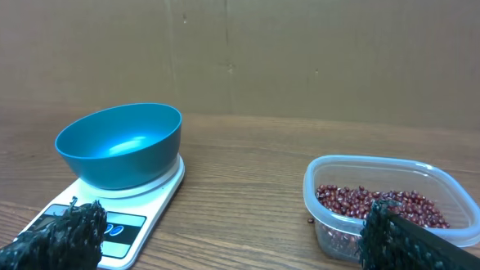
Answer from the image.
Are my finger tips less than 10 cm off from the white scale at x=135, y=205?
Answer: No
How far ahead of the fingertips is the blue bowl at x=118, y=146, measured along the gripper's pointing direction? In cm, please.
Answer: Around 30.9 cm forward.
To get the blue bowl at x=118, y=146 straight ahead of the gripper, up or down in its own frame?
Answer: To aim directly at the blue bowl at x=118, y=146, the end effector must shift, in its own frame, down.
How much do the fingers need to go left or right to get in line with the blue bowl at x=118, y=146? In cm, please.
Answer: About 19.8 cm left, I think.
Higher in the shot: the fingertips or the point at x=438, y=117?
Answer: The point at x=438, y=117 is higher in the shot.
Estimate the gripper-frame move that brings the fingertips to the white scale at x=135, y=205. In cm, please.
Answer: Go 13.2 cm left, 16.9 cm down and 19.2 cm forward.
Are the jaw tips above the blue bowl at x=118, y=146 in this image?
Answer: No.
